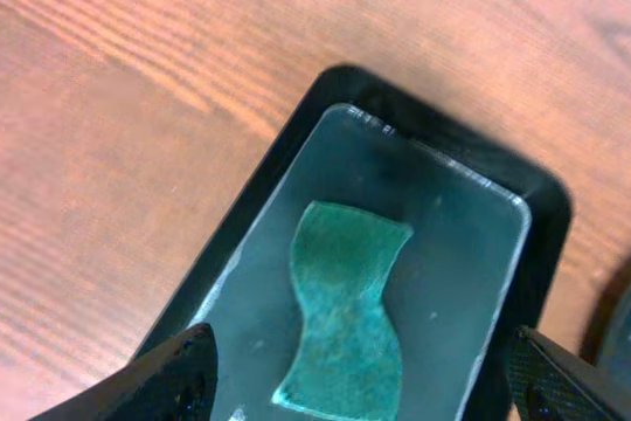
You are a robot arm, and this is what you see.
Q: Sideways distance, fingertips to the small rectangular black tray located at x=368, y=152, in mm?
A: Right 5 millimeters
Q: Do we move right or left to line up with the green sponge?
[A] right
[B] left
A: [B]
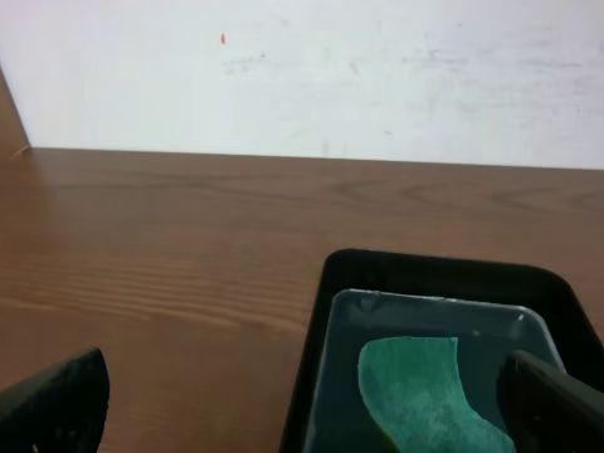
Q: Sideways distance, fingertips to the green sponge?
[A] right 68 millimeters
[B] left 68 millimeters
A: [A]
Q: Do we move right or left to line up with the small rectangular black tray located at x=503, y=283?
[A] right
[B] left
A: [A]
